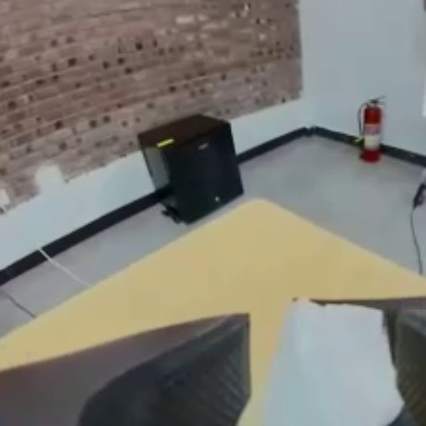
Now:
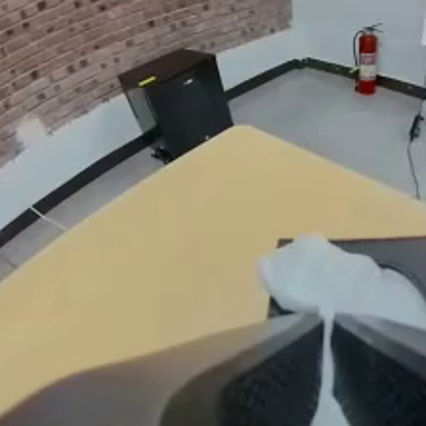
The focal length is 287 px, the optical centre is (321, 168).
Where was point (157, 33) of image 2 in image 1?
[177, 98]
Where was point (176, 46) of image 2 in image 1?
[194, 111]
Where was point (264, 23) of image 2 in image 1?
[276, 93]
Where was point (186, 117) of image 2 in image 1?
[199, 179]
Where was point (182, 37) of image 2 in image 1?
[200, 103]
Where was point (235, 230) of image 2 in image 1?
[254, 292]
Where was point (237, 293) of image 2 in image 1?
[255, 343]
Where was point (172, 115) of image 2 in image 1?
[186, 177]
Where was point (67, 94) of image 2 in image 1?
[87, 147]
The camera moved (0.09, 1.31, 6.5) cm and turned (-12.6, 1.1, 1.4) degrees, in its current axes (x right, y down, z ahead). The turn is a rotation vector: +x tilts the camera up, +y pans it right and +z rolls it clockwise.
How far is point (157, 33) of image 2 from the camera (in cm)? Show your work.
In image 1: (177, 98)
Lens distortion: too large to triangulate
Depth by eye ≈ 144.0 cm
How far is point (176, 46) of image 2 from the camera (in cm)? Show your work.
In image 1: (194, 111)
Lens distortion: too large to triangulate
Depth by eye ≈ 156.8 cm
